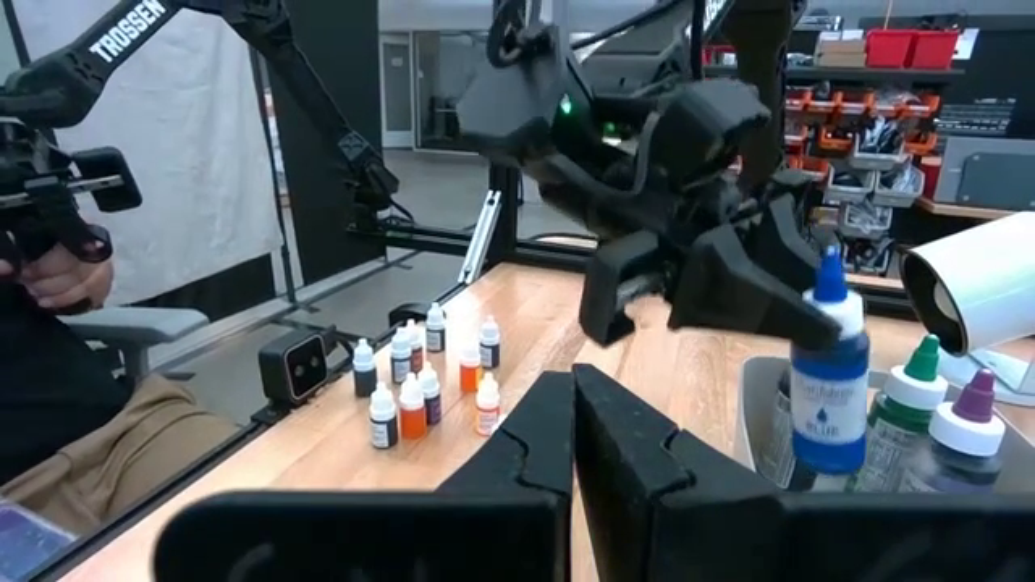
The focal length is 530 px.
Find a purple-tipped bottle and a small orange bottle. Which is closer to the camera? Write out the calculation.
Purple-tipped bottle: at (954, 466), depth ≈ 25.8 cm
Small orange bottle: at (411, 395), depth ≈ 38.2 cm
Compare the depths: 25.8 < 38.2
Closer: purple-tipped bottle
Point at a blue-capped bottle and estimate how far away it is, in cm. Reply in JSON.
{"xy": [832, 371], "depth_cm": 25.2}
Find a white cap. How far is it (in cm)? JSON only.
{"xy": [972, 437], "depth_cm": 25.2}
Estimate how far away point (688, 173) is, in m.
0.274
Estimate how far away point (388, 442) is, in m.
0.375
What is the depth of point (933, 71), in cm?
175.8
